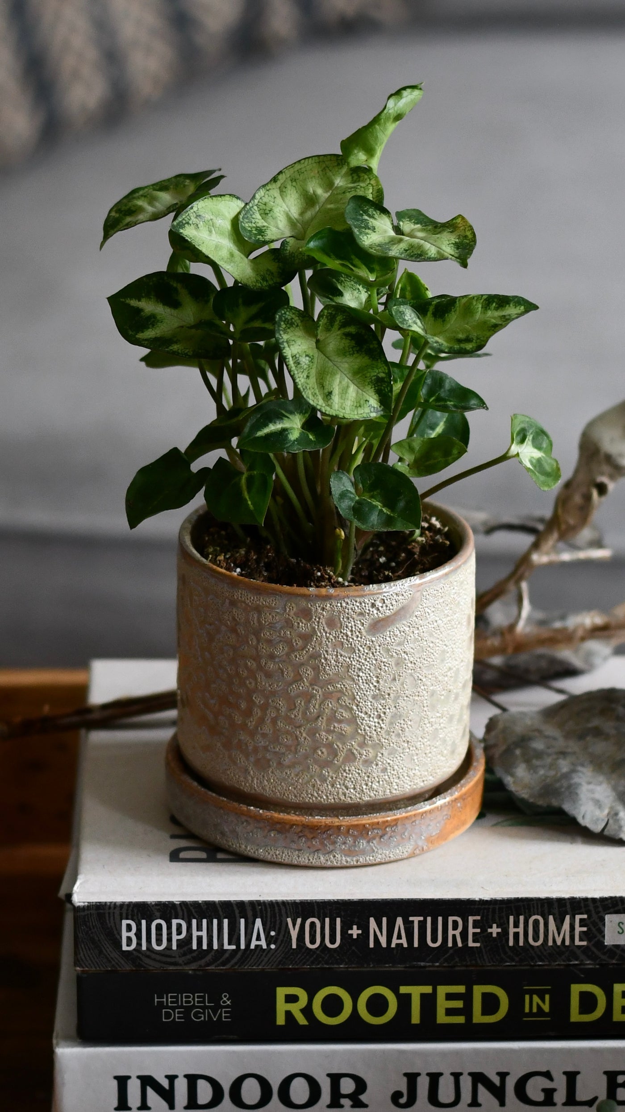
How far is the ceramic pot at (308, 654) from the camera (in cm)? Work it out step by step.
Opposite edges: (428, 504), (428, 792)
True size ≈ 10.3 cm
Size in pixels = 792 − 504 = 288 px
Focal length ≈ 3160 px
Depth = focal length × true size ÷ size in pixels = 3160 × 10.3 ÷ 288 = 113.0 cm
